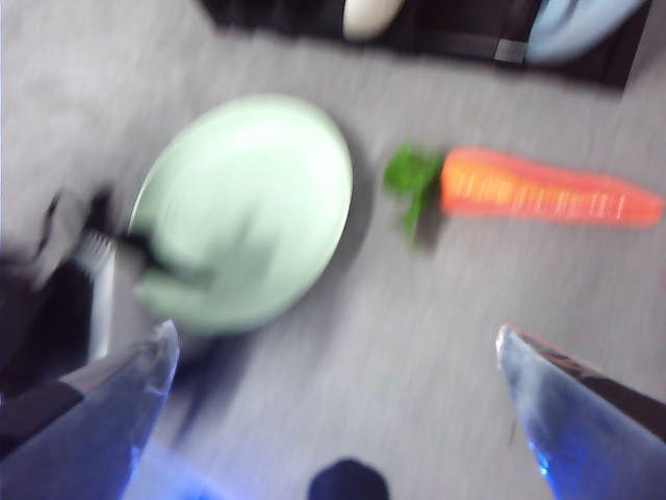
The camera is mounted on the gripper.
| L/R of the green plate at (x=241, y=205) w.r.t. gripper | left |
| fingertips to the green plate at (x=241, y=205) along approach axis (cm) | 28.6 |
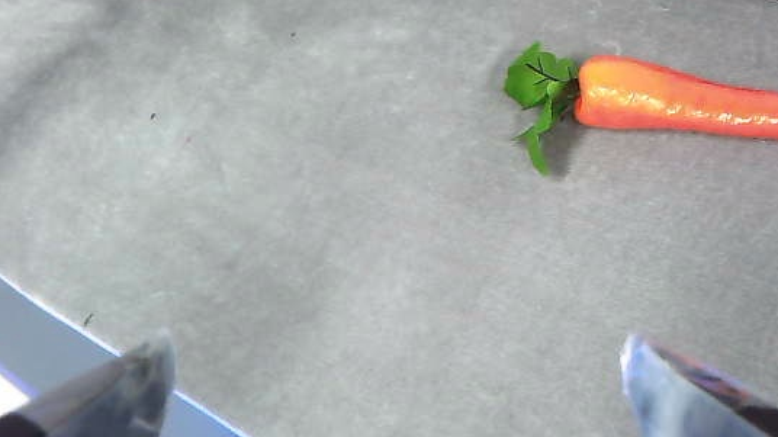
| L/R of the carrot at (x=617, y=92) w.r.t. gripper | right |
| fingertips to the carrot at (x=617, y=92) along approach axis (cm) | 24.8 |
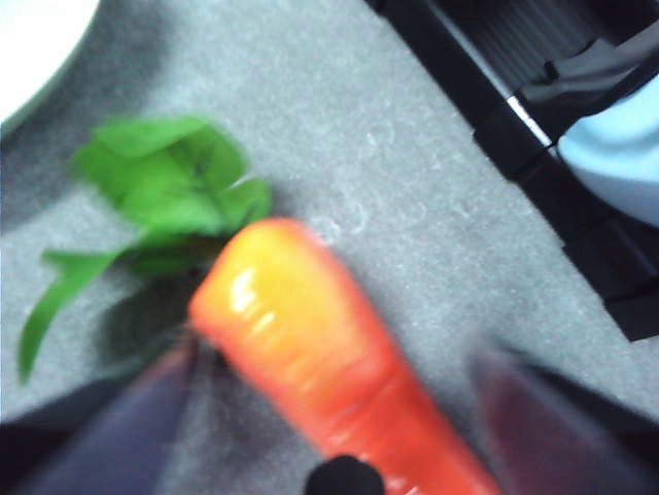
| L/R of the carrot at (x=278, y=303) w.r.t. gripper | left |
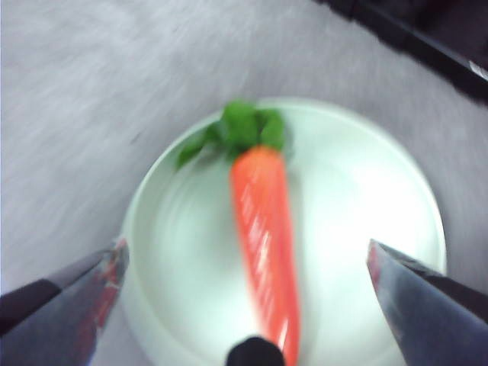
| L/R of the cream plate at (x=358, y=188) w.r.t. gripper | right |
